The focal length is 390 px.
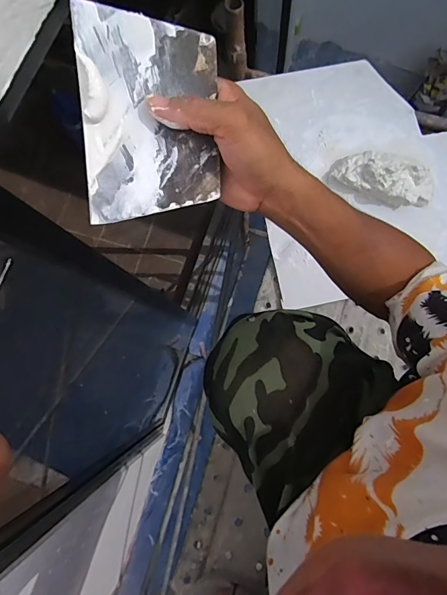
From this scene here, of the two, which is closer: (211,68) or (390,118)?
(211,68)

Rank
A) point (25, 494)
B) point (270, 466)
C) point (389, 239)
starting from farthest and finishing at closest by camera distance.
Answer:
point (25, 494), point (389, 239), point (270, 466)

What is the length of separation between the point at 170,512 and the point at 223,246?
1.760 m

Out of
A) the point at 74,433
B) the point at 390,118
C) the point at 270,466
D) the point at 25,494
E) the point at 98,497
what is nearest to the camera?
the point at 270,466

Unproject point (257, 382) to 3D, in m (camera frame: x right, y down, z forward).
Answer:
(0.026, 0.061, 0.300)

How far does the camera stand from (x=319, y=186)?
308 mm

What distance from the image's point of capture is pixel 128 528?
2554mm

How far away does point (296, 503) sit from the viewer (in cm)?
34.8

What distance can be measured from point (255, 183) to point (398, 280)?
0.625 ft

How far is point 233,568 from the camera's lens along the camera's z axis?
2.268 feet

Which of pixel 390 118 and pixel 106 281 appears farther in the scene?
pixel 106 281

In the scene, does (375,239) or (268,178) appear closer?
(268,178)

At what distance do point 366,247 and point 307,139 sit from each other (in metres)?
0.503

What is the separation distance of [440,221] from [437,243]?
5.1 centimetres

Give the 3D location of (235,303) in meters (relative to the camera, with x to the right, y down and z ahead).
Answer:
(0.073, 0.019, 2.172)

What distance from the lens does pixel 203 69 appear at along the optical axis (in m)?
0.265

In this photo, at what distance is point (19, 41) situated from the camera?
1.329 feet

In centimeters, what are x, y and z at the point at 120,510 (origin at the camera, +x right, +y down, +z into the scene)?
(-57.8, 120.2, 250.5)

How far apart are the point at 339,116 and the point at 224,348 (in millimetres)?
656

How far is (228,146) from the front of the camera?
260 millimetres

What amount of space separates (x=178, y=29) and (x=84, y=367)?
2.321 metres

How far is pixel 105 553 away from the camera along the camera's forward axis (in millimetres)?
2506

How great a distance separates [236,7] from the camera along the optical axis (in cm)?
65.4
